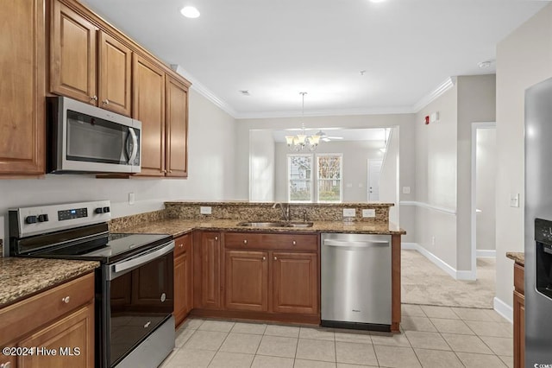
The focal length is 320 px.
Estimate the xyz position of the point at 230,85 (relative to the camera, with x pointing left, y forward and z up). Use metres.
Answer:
(0.66, 4.64, 1.43)

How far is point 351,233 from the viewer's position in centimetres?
278

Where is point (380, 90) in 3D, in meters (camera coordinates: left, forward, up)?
(-1.59, 4.83, 1.42)

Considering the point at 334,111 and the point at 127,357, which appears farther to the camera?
the point at 334,111

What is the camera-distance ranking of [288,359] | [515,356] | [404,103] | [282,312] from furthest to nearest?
[404,103] → [282,312] → [288,359] → [515,356]

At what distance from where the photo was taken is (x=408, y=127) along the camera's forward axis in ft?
19.5

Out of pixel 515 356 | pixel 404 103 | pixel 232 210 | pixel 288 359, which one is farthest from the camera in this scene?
pixel 404 103

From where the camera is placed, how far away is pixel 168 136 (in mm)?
3027

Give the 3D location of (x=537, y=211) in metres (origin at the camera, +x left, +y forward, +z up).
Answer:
(-1.16, 1.42, -0.12)

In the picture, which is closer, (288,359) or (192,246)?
(288,359)

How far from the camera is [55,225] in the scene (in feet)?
6.66

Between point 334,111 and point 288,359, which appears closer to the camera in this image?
point 288,359

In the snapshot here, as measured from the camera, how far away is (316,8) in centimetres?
257

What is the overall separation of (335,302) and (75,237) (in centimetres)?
211

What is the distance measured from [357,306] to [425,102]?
3.88 m

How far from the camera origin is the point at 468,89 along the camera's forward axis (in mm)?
4211

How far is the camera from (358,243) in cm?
277

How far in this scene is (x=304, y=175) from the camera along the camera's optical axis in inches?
393

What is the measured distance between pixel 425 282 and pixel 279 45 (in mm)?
3445

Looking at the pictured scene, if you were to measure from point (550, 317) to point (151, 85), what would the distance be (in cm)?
300

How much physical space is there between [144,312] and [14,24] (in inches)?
68.8

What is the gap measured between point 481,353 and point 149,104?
333cm

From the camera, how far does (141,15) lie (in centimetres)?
270
